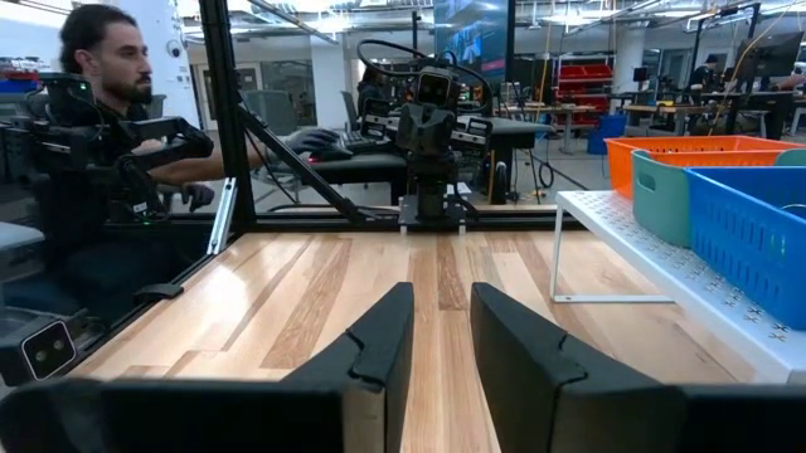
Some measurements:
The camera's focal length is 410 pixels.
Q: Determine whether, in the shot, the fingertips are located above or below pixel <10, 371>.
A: above
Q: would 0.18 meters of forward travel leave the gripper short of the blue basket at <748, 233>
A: no
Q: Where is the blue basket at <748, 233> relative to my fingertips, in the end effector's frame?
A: 0.175 meters right, 0.023 meters down, 0.109 meters forward
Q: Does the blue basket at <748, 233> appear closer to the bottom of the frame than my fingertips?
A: no
